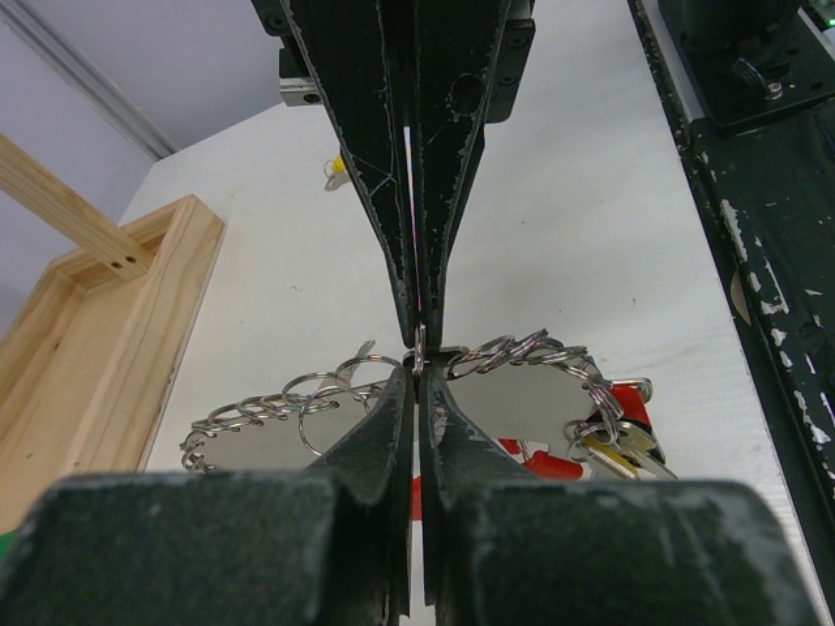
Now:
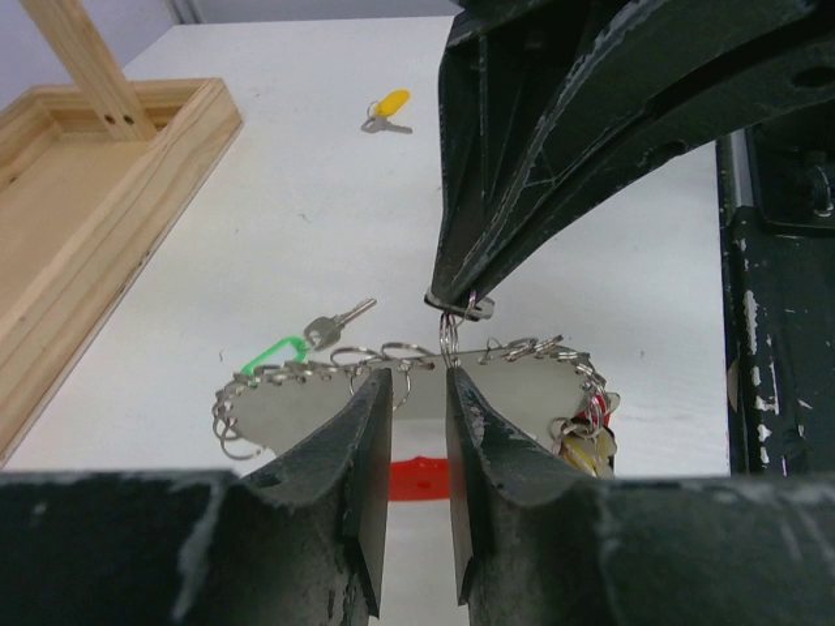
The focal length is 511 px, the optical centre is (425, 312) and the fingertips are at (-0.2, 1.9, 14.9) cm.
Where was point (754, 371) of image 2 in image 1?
[751, 277]
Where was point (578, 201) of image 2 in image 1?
[436, 184]
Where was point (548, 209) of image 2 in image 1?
[416, 207]
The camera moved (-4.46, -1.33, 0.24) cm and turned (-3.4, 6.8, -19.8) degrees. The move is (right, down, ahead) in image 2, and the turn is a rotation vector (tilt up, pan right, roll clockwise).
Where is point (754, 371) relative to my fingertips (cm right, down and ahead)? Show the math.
In image 1: (751, 277)
Lens distortion: small
Without the rotation = (751, 277) rotated by (3.4, -6.8, 19.8) degrees = (670, 346)
Parallax in x = 670 − 754 = -84 px
Pixels from centre = 670 − 425 = 245 px
Depth = (focal length × move right − pixels from centre × move ahead) ÷ parallax = (511 × (-4.46) − 245 × 0.24) ÷ (-84) = (-2279.06 − 58.8) ÷ (-84) = -2337.86 ÷ (-84) = 27.8 cm
Right of the camera ≈ 18.1 cm
Down from the camera ≈ 3.3 cm
Offset = (right, down, depth) − fingertips = (18.1, 3.3, 27.8) − (-0.2, 1.9, 14.9) = (18.3, 1.4, 12.9) cm
Between the fingers? no
